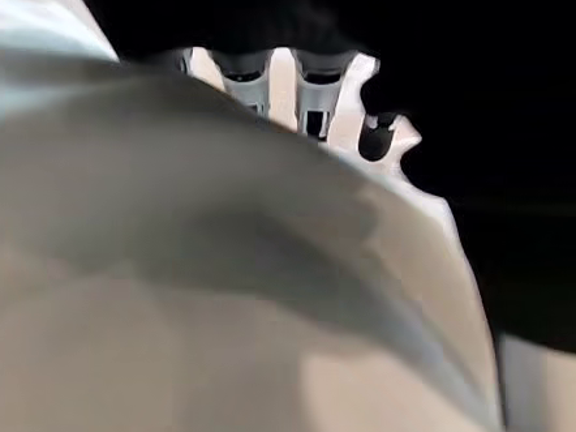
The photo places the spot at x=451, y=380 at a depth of 7.5 cm.
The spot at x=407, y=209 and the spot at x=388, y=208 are 0.5 cm apart.
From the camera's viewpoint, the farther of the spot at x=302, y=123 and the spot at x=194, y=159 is the spot at x=302, y=123.
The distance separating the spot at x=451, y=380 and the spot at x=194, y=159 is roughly 7.0 cm.
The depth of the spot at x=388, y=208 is 9.5 cm.
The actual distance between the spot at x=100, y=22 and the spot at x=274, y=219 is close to 5.9 cm.
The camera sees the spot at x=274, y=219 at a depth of 8.7 cm.
